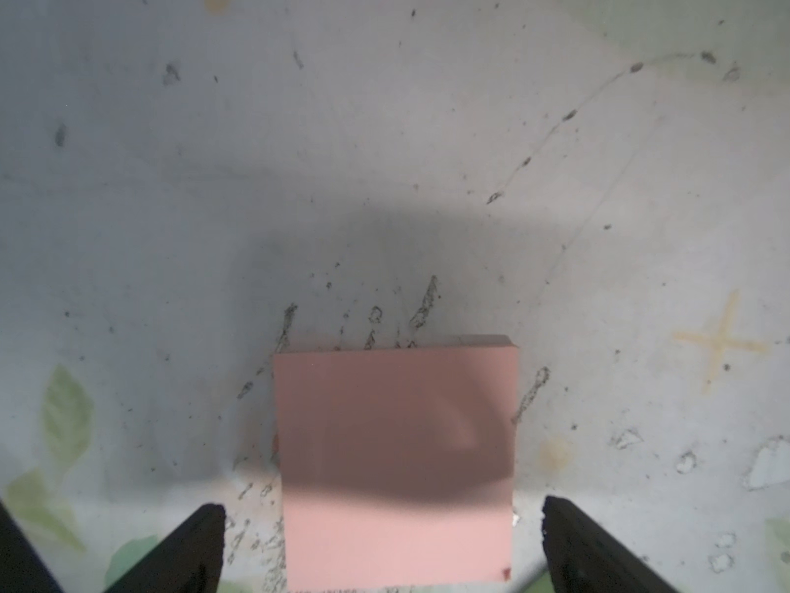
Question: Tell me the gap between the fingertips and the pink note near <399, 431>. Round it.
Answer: approximately 0.02 m

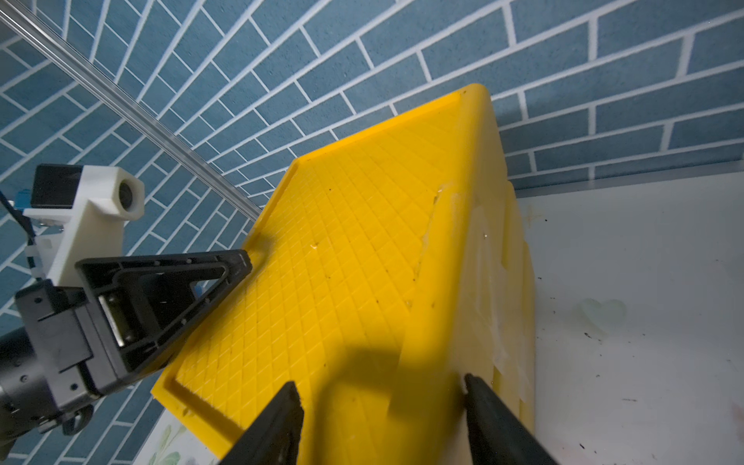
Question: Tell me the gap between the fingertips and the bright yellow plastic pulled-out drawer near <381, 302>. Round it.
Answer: approximately 0.03 m

